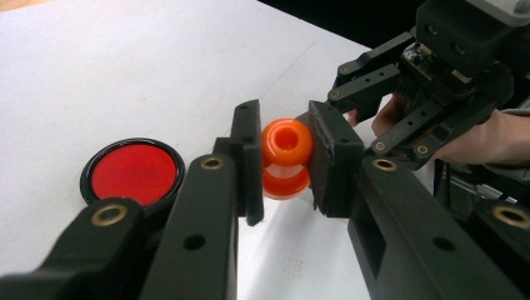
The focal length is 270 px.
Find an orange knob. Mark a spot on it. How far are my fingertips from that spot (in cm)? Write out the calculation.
Where the fingertips would meet: pixel (277, 138), depth ≈ 10.8 cm
Orange knob: pixel (285, 135), depth ≈ 10.2 cm
Ahead = object depth - fingertip depth = 10.2 - 10.8 = -0.6 cm
Right of the fingertips ≈ 0.3 cm
Down from the fingertips ≈ -0.1 cm
Distance = √(ahead² + right² + down²) = √((-0.6)² + 0.3² + (-0.1)²) = 0.7 cm
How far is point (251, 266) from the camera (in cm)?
18.0
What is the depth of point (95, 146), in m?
0.21
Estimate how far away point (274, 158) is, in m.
0.10
